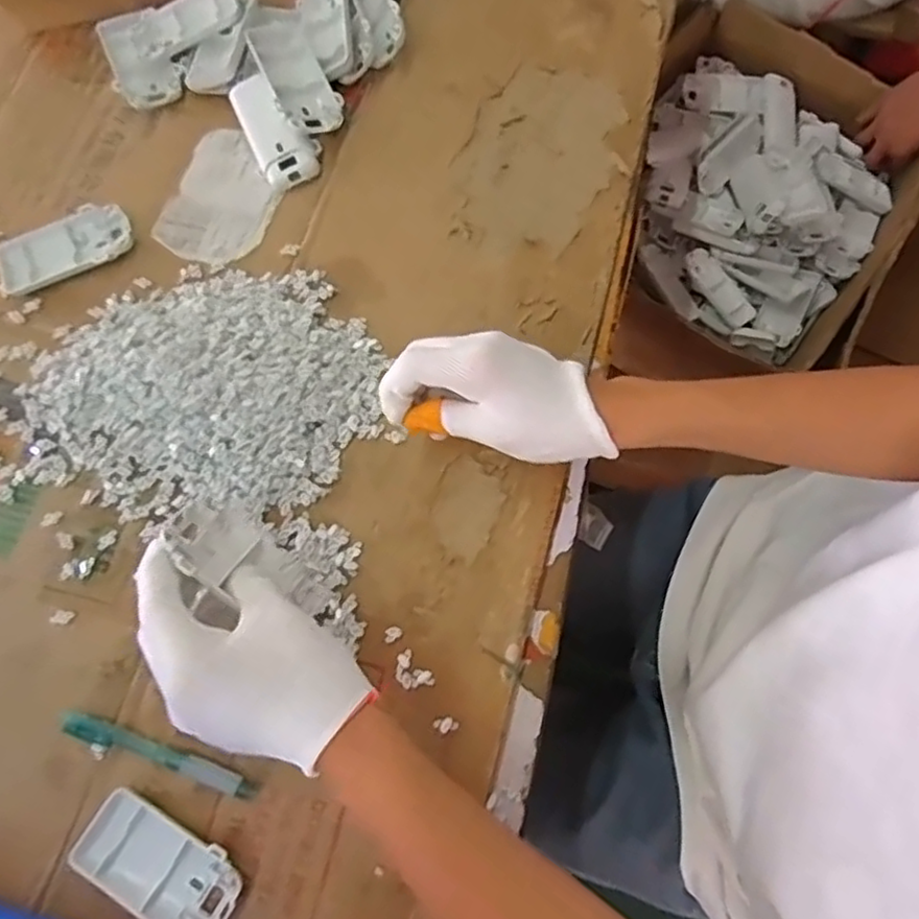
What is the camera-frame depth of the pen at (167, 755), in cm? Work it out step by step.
Opposite edges: (60, 721), (253, 787)
True size across the view ~ 12.6 cm
Apparent size = sqrt((253 - 60)**2 + (787 - 721)**2) = 204 px
Focal length ~ 680 px
Distance from the camera = focal length * true size / apparent size = 680 * 12.6 / 204 = 42.0 cm
